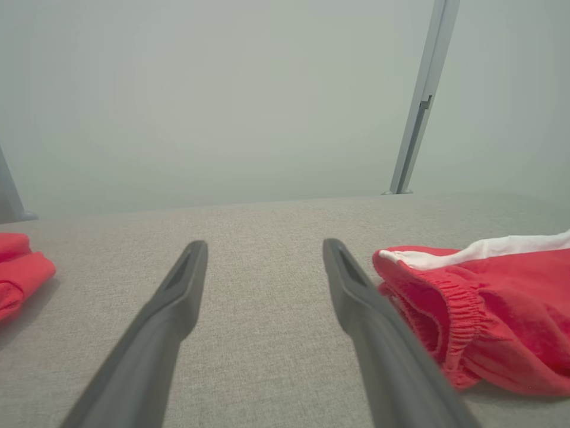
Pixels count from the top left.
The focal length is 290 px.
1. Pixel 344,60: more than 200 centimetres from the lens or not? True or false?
False.
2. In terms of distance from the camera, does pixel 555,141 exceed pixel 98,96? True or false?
True.
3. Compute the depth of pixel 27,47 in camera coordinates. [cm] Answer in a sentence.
The camera is separated from pixel 27,47 by 51.1 centimetres.
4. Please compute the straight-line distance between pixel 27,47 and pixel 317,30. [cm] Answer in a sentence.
The distance of pixel 27,47 from pixel 317,30 is about 56.8 centimetres.
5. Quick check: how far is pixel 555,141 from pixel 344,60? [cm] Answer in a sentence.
As the crow flies, pixel 555,141 to pixel 344,60 is 80.6 centimetres.
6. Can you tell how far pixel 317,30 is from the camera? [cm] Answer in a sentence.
The photo places pixel 317,30 at a depth of 63.7 centimetres.
